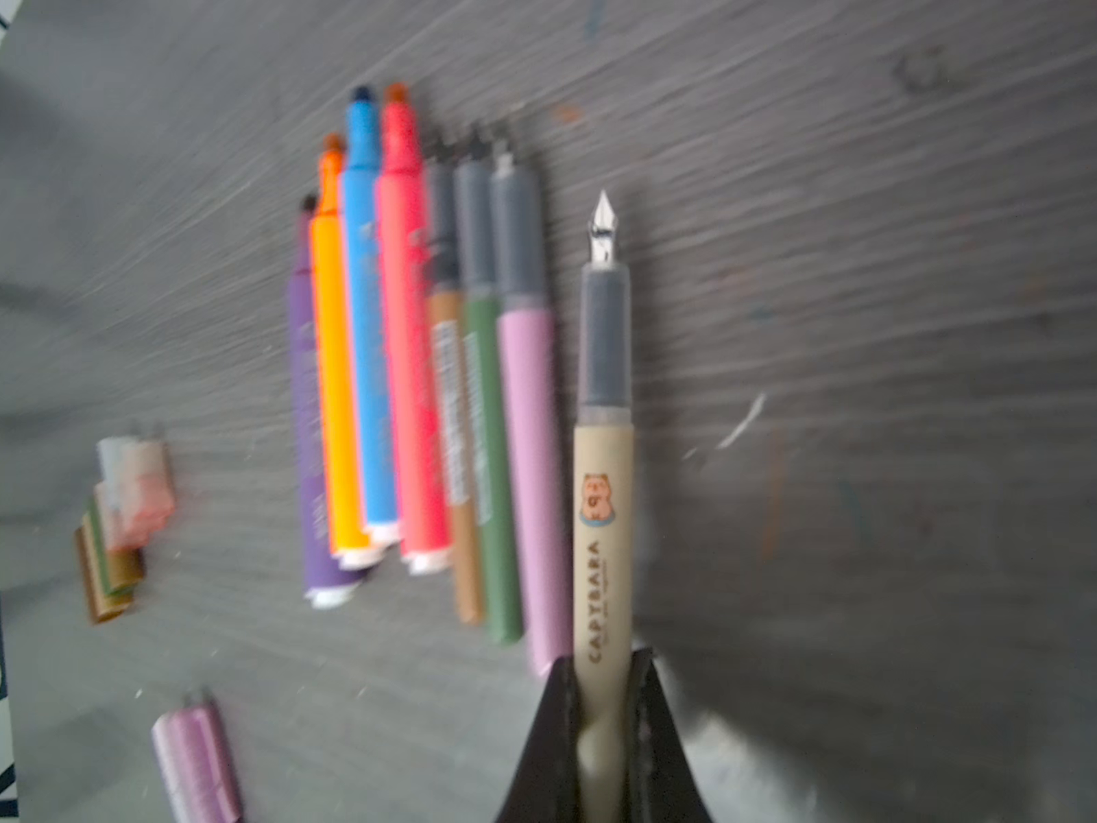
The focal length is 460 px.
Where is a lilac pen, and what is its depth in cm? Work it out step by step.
Pixel: (527, 324)
Edges: (506, 408), (555, 405)
Apparent size = sqrt((555 - 506)^2 + (408 - 405)^2) = 49 px
True size: about 1.1 cm
Depth = focal length * true size / apparent size = 460 * 1.1 / 49 = 10.3 cm
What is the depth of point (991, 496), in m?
0.073
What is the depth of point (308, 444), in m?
0.144
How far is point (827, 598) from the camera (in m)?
0.085
